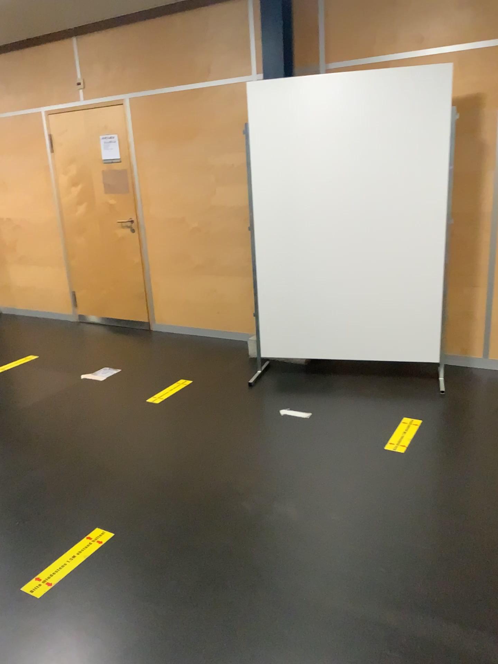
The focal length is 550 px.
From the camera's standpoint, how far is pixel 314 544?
2.17 m

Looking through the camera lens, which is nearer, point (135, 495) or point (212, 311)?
point (135, 495)

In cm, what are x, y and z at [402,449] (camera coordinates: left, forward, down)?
(-78, 280, 63)

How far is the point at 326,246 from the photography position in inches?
142

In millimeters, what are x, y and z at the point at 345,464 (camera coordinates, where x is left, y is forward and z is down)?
(-479, 2725, 689)

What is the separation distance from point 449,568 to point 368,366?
79.4 inches

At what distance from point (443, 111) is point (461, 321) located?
4.62 ft

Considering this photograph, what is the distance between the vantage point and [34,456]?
300cm

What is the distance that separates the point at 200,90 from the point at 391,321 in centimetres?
237

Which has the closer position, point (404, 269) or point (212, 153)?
point (404, 269)

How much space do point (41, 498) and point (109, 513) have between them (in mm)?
390

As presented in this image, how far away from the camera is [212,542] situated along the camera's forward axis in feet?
7.27

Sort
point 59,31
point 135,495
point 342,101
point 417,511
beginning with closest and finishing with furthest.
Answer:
point 417,511, point 135,495, point 342,101, point 59,31

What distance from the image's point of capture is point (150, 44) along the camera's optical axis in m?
4.45

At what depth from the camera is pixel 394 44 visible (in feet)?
11.7

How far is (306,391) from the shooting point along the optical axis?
11.8 feet

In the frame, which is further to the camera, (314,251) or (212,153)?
(212,153)

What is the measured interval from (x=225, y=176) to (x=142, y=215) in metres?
0.93

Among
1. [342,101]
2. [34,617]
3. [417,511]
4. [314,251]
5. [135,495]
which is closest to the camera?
[34,617]

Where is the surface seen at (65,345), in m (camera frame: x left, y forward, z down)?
(1.60, 4.81, 0.18)

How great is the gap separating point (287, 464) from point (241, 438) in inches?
15.1

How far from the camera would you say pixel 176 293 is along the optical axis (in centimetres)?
499

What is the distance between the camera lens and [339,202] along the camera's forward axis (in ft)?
11.5
